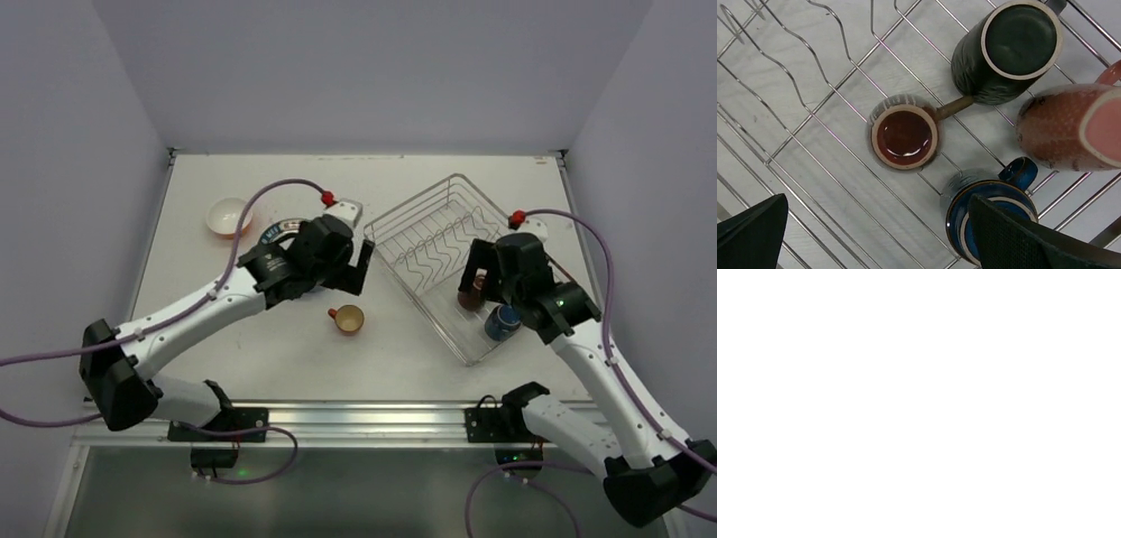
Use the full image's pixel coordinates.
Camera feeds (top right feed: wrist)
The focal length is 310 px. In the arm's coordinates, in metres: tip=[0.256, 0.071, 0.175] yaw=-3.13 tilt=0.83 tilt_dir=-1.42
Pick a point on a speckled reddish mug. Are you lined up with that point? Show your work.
Speckled reddish mug: at (1067, 126)
Where the gripper would land if lowered vertically: (902, 162)
Error right in the image ≈ 0.110 m
Error up in the image ≈ 0.033 m
Image right, in the arm's axes = (cos(yaw), sin(yaw)) = (cos(-3.13), sin(-3.13)) = (-1.000, -0.012)
Image up, in the arm's axes = (-sin(yaw), cos(yaw)) = (0.012, -1.000)
Move = error right · image right + error up · image up = 0.110 · (-1.000, -0.012) + 0.033 · (0.012, -1.000) = (-0.110, -0.034) m
Target = tip + move = (0.256, 0.071) + (-0.110, -0.034) = (0.146, 0.037) m
Length of the move = √((-0.110)² + (-0.034)²) = 0.115 m
Lined up (within 0.02 m)? 0.115 ≥ 0.02, so no
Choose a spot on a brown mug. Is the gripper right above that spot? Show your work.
Brown mug: at (905, 136)
Where the gripper would land if lowered vertically: (902, 162)
Error right in the image ≈ 0.011 m
Error up in the image ≈ 0.027 m
Image right, in the arm's axes = (cos(yaw), sin(yaw)) = (cos(-3.13), sin(-3.13)) = (-1.000, -0.012)
Image up, in the arm's axes = (-sin(yaw), cos(yaw)) = (0.012, -1.000)
Move = error right · image right + error up · image up = 0.011 · (-1.000, -0.012) + 0.027 · (0.012, -1.000) = (-0.011, -0.027) m
Target = tip + move = (0.256, 0.071) + (-0.011, -0.027) = (0.245, 0.044) m
Length of the move = √((-0.011)² + (-0.027)²) = 0.029 m
Lined up (within 0.02 m)? 0.029 ≥ 0.02, so no
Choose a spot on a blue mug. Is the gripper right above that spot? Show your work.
Blue mug: at (960, 205)
Where the gripper would land if lowered vertically: (902, 162)
Error right in the image ≈ 0.048 m
Error up in the image ≈ -0.021 m
Image right, in the arm's axes = (cos(yaw), sin(yaw)) = (cos(-3.13), sin(-3.13)) = (-1.000, -0.012)
Image up, in the arm's axes = (-sin(yaw), cos(yaw)) = (0.012, -1.000)
Move = error right · image right + error up · image up = 0.048 · (-1.000, -0.012) + (-0.021) · (0.012, -1.000) = (-0.048, 0.020) m
Target = tip + move = (0.256, 0.071) + (-0.048, 0.020) = (0.208, 0.091) m
Length of the move = √((-0.048)² + 0.020²) = 0.052 m
Lined up (within 0.02 m)? 0.052 ≥ 0.02, so no
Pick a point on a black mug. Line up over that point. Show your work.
Black mug: at (1005, 51)
Where the gripper would land if lowered vertically: (902, 162)
Error right in the image ≈ 0.072 m
Error up in the image ≈ 0.079 m
Image right, in the arm's axes = (cos(yaw), sin(yaw)) = (cos(-3.13), sin(-3.13)) = (-1.000, -0.012)
Image up, in the arm's axes = (-sin(yaw), cos(yaw)) = (0.012, -1.000)
Move = error right · image right + error up · image up = 0.072 · (-1.000, -0.012) + 0.079 · (0.012, -1.000) = (-0.071, -0.080) m
Target = tip + move = (0.256, 0.071) + (-0.071, -0.080) = (0.185, -0.009) m
Length of the move = √((-0.071)² + (-0.080)²) = 0.107 m
Lined up already (within 0.02 m)? 0.107 ≥ 0.02, so no
